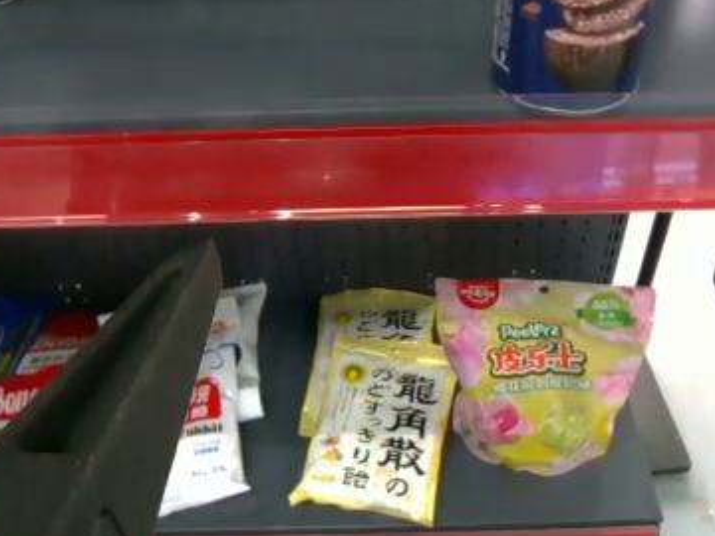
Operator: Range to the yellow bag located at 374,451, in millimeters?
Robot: about 625 mm
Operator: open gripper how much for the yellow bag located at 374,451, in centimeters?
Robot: about 11.9 cm
